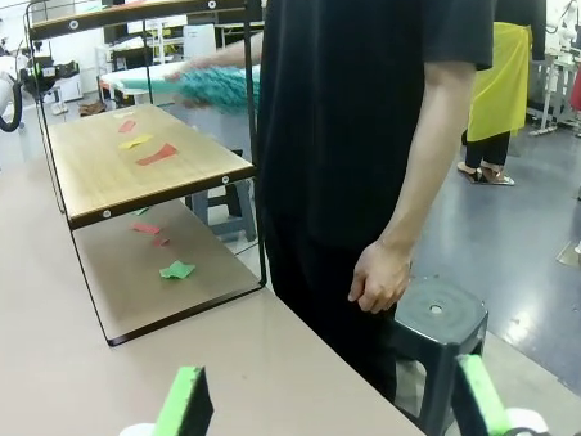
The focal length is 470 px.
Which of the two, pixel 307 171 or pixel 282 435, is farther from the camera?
pixel 307 171

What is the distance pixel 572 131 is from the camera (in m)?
4.185

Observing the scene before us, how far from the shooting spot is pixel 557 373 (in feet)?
4.653

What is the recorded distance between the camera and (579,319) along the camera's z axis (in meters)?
1.665

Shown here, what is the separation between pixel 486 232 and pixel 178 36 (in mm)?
4699

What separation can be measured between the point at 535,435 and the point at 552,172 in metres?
3.656

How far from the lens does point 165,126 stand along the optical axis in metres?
0.650

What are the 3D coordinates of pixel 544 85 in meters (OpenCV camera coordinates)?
(2.639, -1.422, 4.228)

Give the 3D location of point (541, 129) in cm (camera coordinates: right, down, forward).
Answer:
(244.1, -89.4, 402.1)

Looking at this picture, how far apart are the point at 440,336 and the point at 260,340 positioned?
77.0 centimetres

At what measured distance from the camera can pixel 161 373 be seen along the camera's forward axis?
1.470 feet

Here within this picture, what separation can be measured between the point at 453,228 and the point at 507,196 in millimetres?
668

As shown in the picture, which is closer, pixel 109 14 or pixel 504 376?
pixel 109 14

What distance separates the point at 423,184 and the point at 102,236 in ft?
1.621

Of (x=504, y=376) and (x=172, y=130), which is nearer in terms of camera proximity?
(x=172, y=130)

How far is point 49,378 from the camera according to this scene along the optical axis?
17.06 inches

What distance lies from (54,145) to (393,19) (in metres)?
0.502

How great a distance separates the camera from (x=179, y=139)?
589 mm

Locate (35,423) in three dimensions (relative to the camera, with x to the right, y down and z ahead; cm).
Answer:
(-25.5, 19.8, 37.8)

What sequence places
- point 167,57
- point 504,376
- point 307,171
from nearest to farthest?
point 307,171, point 504,376, point 167,57

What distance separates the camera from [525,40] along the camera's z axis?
2.555 m

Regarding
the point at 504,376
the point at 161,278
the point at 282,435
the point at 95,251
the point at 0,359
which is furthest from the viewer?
the point at 504,376

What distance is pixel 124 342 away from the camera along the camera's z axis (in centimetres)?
48.8
